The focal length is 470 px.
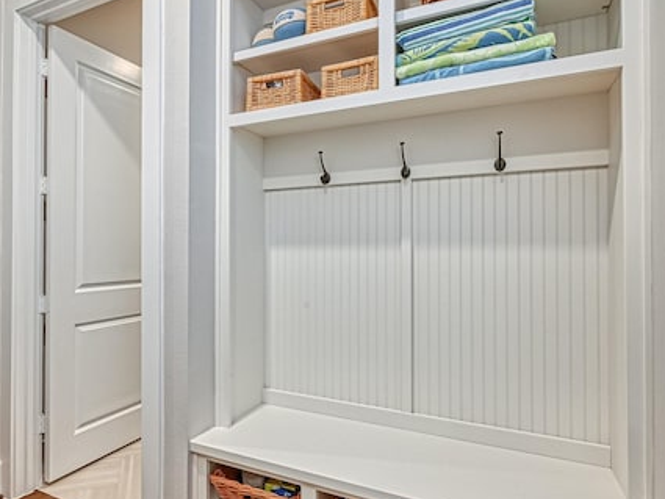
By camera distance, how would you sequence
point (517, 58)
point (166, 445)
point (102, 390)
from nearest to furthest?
1. point (517, 58)
2. point (166, 445)
3. point (102, 390)

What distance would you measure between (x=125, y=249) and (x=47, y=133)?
0.71 m

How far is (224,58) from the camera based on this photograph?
1.68 metres

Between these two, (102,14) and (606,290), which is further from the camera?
(102,14)

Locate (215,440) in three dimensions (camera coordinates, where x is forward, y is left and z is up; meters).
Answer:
(1.56, 0.40, -0.65)

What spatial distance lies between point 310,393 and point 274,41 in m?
1.35

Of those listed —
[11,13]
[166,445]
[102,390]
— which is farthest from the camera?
[102,390]

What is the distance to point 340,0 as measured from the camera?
5.13 feet

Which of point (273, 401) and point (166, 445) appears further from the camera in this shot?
point (273, 401)

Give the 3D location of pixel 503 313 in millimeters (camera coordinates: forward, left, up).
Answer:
(1598, -550, -209)

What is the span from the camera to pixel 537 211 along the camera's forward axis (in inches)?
61.1

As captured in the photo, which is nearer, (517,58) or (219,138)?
(517,58)

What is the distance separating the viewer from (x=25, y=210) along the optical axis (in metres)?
1.91

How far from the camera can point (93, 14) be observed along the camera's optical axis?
2380mm

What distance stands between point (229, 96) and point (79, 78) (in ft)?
3.31

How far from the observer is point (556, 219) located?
1.53 meters

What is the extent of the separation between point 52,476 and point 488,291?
2059 millimetres

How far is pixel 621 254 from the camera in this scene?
131cm

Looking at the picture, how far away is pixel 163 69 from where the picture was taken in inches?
61.8

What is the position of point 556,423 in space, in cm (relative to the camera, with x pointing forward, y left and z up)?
(154, -69, -54)

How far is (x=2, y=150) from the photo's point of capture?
1.87m

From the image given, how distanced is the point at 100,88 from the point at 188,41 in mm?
1037

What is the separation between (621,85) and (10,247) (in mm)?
2245
